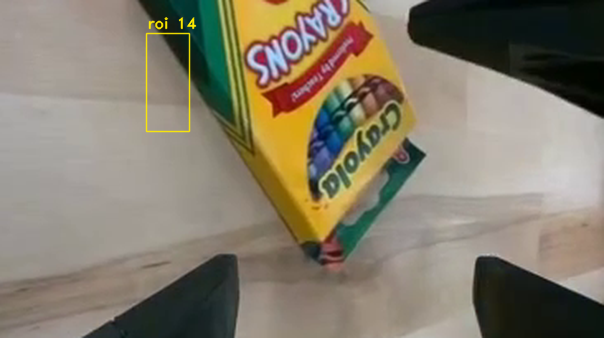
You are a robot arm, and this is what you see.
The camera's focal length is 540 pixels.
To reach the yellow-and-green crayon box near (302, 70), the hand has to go left.
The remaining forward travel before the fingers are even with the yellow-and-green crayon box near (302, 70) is 75 millimetres.
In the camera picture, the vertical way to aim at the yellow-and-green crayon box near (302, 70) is up.
